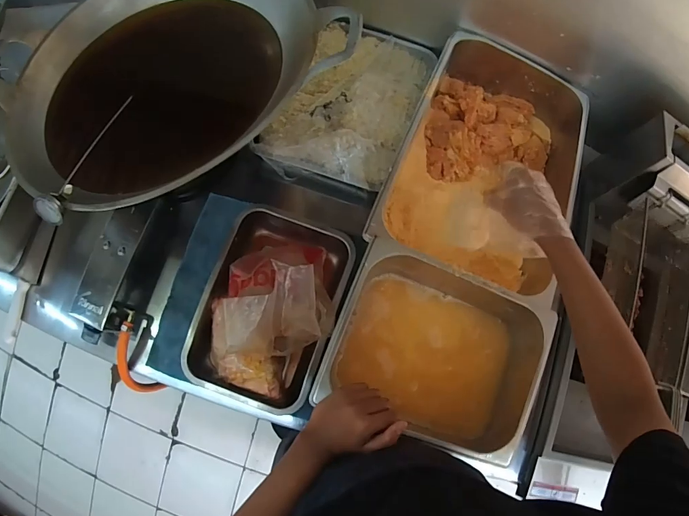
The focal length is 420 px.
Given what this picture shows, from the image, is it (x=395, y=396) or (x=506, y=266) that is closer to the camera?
(x=395, y=396)

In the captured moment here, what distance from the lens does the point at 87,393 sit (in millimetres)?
1394

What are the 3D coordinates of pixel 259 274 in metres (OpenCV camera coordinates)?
(-0.131, 0.024, 0.633)

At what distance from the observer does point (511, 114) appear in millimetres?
836

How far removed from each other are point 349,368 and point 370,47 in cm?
66.3

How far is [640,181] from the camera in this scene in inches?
25.40

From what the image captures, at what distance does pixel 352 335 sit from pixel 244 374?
186 millimetres

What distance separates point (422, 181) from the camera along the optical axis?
2.516 feet

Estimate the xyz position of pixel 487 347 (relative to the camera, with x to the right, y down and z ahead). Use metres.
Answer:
(0.250, 0.154, 0.688)

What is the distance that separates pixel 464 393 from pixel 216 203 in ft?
1.833

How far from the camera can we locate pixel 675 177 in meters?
0.704

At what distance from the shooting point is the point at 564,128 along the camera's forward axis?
2.693 ft

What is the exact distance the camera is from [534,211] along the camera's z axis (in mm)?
512

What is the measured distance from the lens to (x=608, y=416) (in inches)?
15.09

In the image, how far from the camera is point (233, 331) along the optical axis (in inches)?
22.53

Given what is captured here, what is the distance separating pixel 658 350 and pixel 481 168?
0.566 m

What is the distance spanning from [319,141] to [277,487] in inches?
22.27

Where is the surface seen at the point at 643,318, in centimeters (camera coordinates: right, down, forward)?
(65.2, 11.4, 73.5)

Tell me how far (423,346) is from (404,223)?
8.97 inches
